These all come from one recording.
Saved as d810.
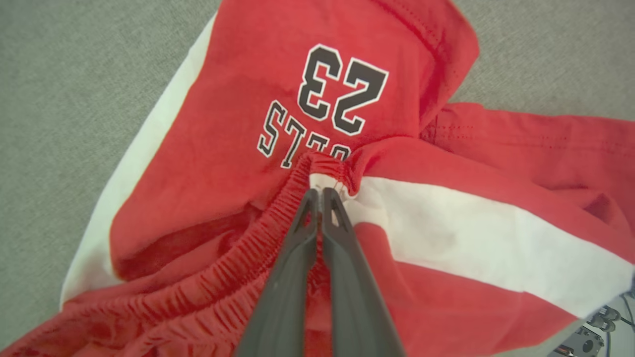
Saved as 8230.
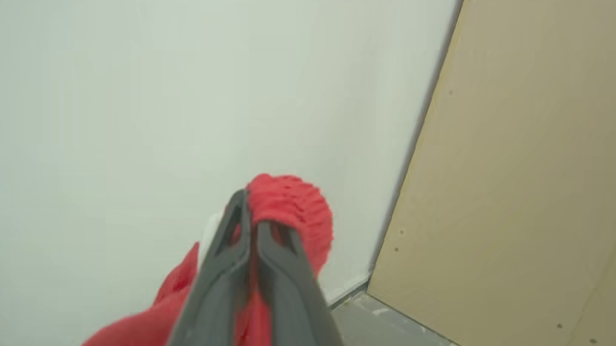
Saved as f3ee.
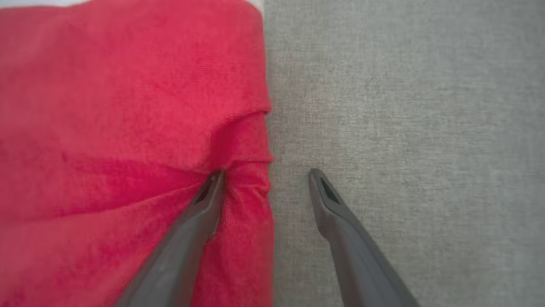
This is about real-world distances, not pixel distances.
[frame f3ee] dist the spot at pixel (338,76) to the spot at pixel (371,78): 1.6 centimeters
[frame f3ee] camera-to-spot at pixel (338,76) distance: 10.8 centimeters
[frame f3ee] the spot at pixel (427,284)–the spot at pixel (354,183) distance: 5.3 centimeters
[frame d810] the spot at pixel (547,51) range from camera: 14.2 centimeters
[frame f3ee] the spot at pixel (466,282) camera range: 8.3 centimeters
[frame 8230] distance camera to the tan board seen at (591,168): 100.8 centimeters
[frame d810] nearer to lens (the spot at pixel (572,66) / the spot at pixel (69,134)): the spot at pixel (69,134)
